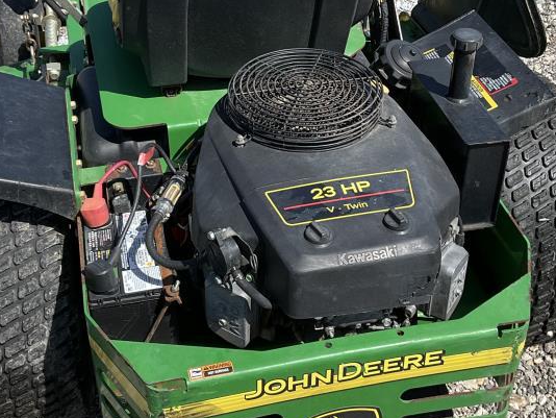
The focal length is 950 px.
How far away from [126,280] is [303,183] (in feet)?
1.98

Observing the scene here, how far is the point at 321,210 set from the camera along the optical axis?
99.0 inches

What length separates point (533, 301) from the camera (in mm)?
3456

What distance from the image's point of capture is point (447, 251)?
8.69ft

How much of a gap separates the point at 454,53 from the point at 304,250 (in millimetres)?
828

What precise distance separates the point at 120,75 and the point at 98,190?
1.74 feet

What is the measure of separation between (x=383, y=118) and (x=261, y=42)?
52 cm

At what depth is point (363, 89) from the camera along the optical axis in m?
2.82

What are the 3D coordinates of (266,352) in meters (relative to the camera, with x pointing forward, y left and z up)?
(2.49, 0.03, -0.37)

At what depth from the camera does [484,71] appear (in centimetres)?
324

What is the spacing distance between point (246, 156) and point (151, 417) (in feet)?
2.46

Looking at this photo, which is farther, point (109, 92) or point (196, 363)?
point (109, 92)

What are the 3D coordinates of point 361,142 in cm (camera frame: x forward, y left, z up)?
(273, -24, 19)

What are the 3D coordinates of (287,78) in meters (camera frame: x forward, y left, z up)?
(2.84, -0.03, 0.39)

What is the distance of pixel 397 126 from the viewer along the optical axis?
2799mm

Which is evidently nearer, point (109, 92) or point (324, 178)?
point (324, 178)

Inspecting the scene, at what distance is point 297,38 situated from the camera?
3.09 m

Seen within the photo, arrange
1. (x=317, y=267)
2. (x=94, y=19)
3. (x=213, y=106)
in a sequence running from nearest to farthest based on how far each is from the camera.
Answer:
(x=317, y=267) < (x=213, y=106) < (x=94, y=19)

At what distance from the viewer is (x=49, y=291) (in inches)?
113

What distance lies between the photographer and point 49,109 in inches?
121

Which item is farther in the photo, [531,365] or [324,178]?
[531,365]

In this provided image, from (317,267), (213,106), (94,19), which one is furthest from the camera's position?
(94,19)

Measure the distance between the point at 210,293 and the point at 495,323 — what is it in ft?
2.52
